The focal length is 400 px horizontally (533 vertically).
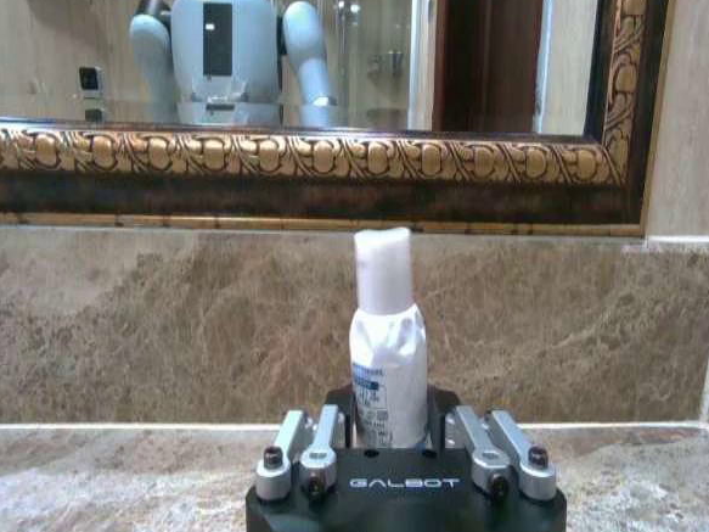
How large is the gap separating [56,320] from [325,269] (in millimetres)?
213

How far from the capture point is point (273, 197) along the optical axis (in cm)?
30.3

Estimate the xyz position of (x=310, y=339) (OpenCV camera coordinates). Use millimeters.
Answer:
(-35, 44, 320)

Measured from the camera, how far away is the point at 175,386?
32.5 centimetres

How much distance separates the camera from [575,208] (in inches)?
12.05

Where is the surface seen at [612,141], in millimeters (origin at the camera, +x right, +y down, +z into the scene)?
(195, -71, 292)

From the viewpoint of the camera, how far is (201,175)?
0.972ft

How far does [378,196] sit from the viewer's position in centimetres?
30.2

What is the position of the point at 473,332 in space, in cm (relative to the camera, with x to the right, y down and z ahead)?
(9.8, 4.1, 32.1)

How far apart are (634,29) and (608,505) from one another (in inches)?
9.93

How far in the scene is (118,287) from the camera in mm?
314

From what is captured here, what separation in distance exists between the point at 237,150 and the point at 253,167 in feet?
0.05

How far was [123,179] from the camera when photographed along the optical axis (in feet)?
0.98

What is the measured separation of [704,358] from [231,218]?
1.331ft

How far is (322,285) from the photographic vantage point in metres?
0.32

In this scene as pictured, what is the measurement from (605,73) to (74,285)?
16.60 inches

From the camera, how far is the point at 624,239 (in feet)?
1.03

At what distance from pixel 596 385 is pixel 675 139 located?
0.17 m
